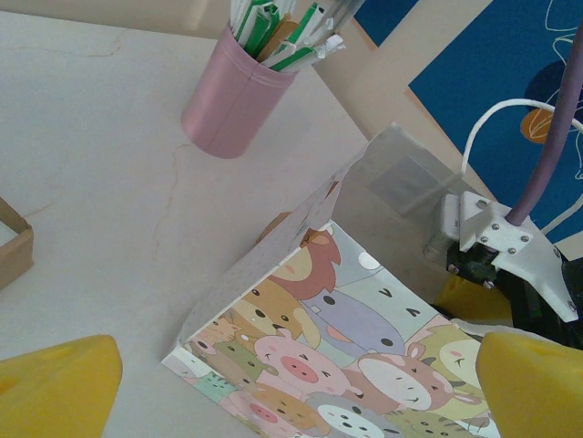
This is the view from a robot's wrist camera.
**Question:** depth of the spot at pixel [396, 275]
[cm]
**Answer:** It's about 32.1 cm away.

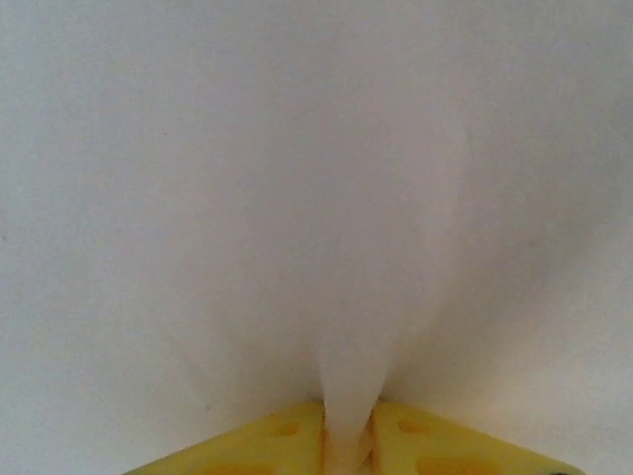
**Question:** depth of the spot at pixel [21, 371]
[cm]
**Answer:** It's about 8.9 cm away.

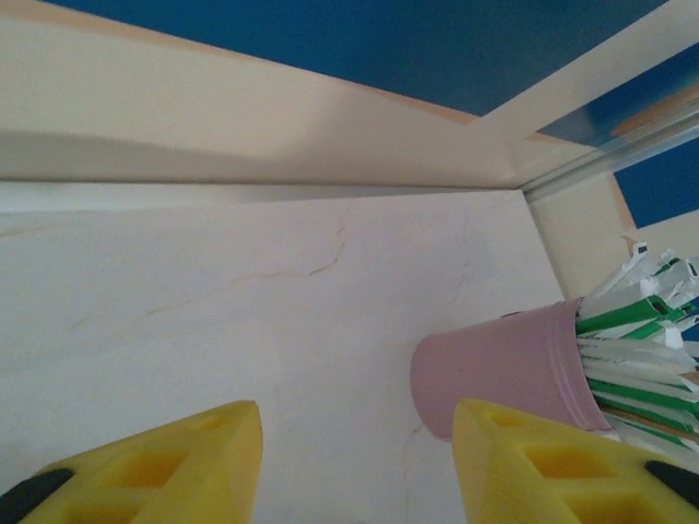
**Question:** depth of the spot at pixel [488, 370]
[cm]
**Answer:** It's about 34.8 cm away.

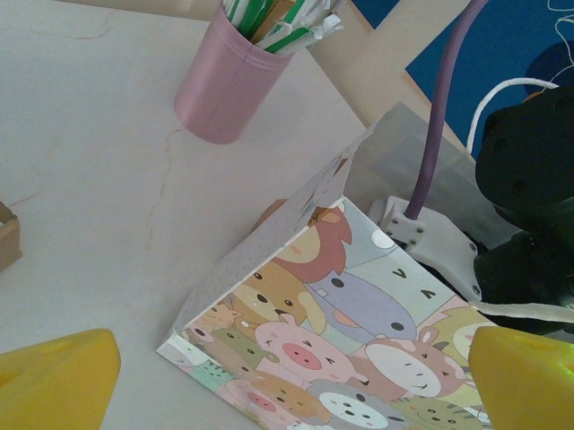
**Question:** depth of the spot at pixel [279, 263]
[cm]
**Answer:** It's about 17.5 cm away.

